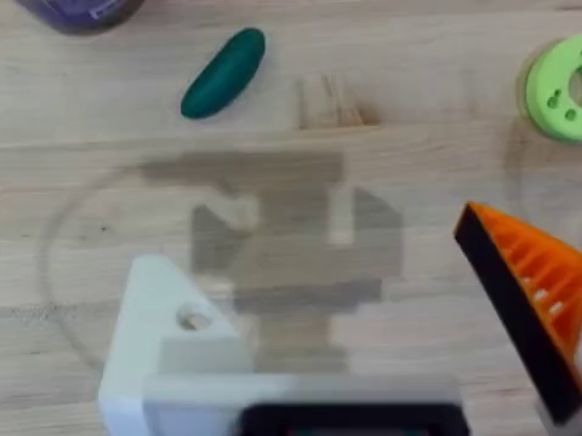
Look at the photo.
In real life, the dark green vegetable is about 9.7 centimetres long.
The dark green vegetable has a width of 3.7 centimetres.
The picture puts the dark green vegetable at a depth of 37.3 centimetres.
